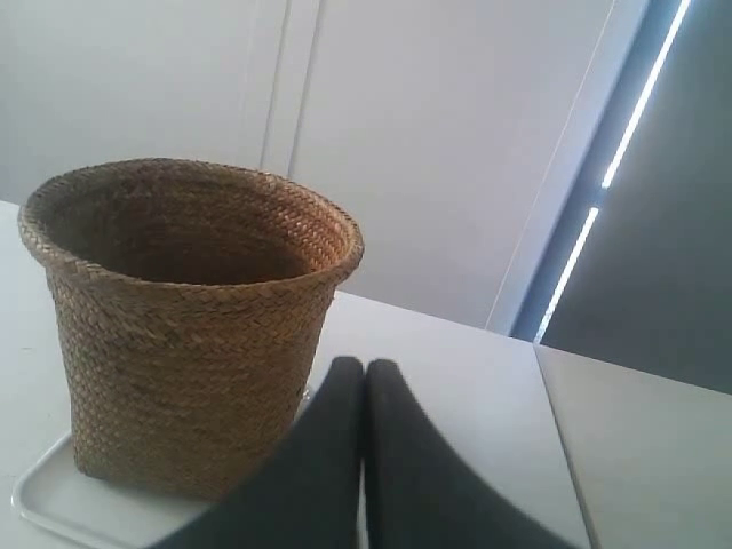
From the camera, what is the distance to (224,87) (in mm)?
1196

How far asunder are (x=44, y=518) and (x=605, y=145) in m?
1.108

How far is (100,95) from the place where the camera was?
4.027 feet

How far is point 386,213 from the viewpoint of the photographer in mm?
1260

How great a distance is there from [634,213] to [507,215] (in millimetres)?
249

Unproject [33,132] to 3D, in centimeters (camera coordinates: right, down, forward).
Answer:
(-73.8, -26.4, 127.1)

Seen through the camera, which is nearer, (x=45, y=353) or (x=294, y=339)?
(x=294, y=339)

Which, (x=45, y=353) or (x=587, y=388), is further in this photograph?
(x=587, y=388)

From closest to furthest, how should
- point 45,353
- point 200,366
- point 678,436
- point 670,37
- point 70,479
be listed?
point 200,366
point 70,479
point 45,353
point 678,436
point 670,37

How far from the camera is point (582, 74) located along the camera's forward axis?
1.114 metres

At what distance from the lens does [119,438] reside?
1.471 ft

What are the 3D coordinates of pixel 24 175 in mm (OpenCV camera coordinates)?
(-777, -171, 1302)

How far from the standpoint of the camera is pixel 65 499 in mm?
472

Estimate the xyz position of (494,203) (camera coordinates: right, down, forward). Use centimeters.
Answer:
(28.4, -10.3, 122.7)

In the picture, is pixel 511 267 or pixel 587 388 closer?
pixel 587 388

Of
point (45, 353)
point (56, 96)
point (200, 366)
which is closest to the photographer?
point (200, 366)

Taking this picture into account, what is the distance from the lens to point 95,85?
121.9 cm

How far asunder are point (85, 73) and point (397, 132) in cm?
67.6

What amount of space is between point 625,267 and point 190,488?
1.014 meters

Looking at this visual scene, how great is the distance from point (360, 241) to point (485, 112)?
0.775 metres

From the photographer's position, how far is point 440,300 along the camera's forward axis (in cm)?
133.5

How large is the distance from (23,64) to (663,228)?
138.3 cm

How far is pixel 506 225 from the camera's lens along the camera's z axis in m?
1.247
